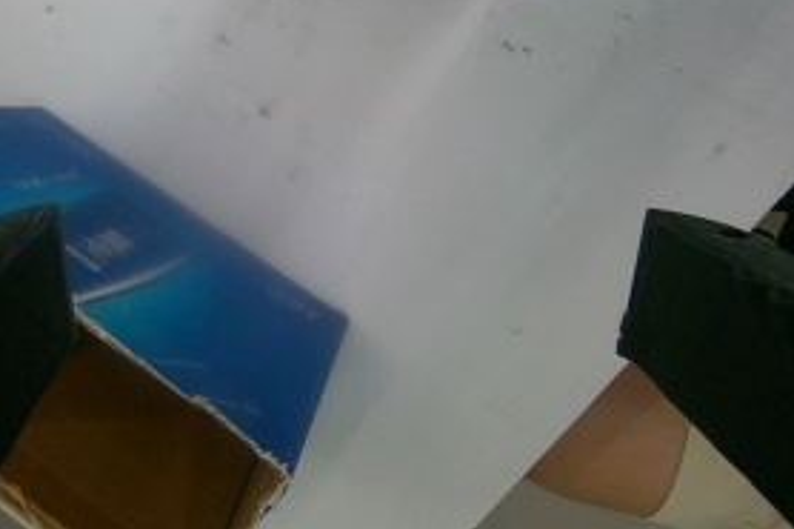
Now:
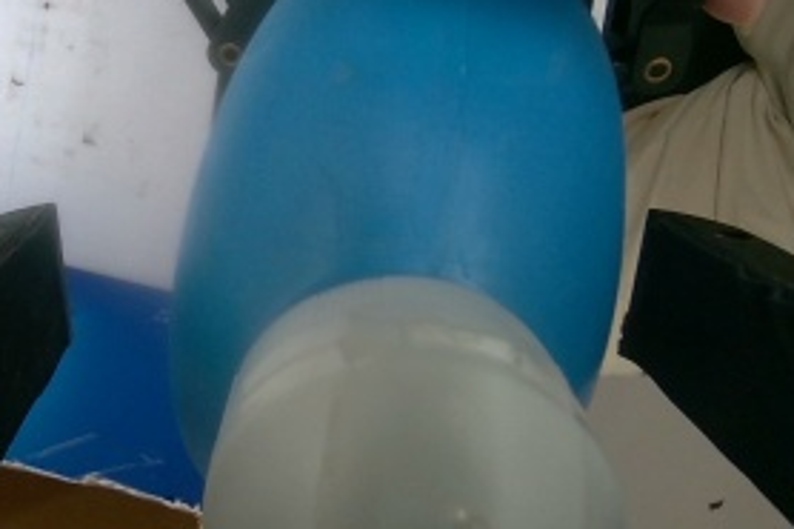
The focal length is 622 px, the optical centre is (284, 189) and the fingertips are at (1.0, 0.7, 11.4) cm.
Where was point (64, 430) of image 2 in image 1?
[183, 351]
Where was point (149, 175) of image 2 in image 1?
[306, 162]
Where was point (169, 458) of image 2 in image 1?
[266, 413]
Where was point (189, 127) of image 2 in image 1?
[362, 130]
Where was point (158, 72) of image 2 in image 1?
[352, 72]
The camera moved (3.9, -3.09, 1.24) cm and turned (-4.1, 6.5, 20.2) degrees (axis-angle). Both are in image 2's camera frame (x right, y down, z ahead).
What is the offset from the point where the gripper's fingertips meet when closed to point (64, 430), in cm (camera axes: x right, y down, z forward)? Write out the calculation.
In image 1: (183, 351)
Lens distortion: small
Corrected for the turn = (183, 351) rotated by (4.1, -6.5, -20.2) degrees = (168, 345)
Disparity in x = 168 - 64 = 104 px
Pixels from centre = 168 - 284 = -116 px
Depth = (focal length * move right - pixels from centre * move ahead) / disparity = (622 * 3.9 - (-116) * 1.24) / 104 = (2425.8 - (-143.84)) / 104 = 2569.64 / 104 = 24.7 cm
Right of the camera = (x - centre x) * depth / focal length = (64 - 284) * 24.7 / 622 = -8.7 cm
Down from the camera = (y - centre y) * depth / focal length = (430 - 189) * 24.7 / 622 = 9.6 cm
Offset = (right, down, depth) - fingertips = (-8.7, 9.6, 24.7) - (1.0, 0.7, 11.4) = (-9.7, 8.9, 13.3) cm
Between the fingers? no
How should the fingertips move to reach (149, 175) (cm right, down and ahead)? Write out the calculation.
In image 1: (306, 162)
Lens distortion: small
Corrected for the turn = (306, 162) rotated by (4.1, -6.5, -20.2) degrees = (218, 124)
Disparity in x = 218 - 149 = 69 px
Pixels from centre = 218 - 284 = -66 px
Depth = (focal length * move right - pixels from centre * move ahead) / disparity = (622 * 3.9 - (-66) * 1.24) / 69 = (2425.8 - (-81.84)) / 69 = 2507.64 / 69 = 36.3 cm
Right of the camera = (x - centre x) * depth / focal length = (149 - 284) * 36.3 / 622 = -7.9 cm
Down from the camera = (y - centre y) * depth / focal length = (175 - 189) * 36.3 / 622 = -0.8 cm
Offset = (right, down, depth) - fingertips = (-7.9, -0.8, 36.3) - (1.0, 0.7, 11.4) = (-8.9, -1.5, 24.9) cm
Between the fingers? no
